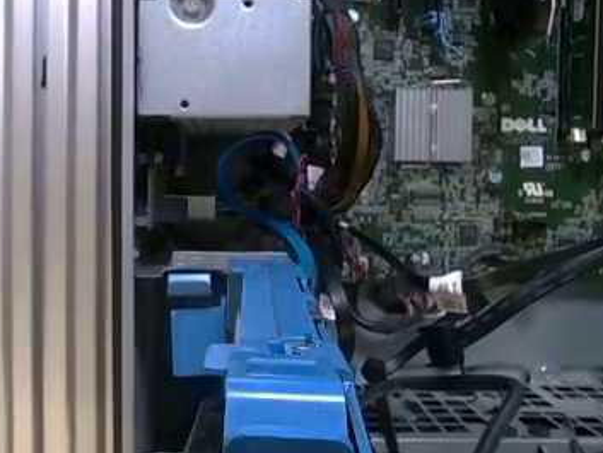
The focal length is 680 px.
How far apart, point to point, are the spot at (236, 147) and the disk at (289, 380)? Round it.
8 inches
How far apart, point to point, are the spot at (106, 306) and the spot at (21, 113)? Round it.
5 inches
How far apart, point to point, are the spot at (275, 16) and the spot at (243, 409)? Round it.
7 inches
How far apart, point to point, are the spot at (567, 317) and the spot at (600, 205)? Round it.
3 inches
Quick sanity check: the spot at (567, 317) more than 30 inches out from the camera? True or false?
false
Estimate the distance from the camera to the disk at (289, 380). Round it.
5 inches
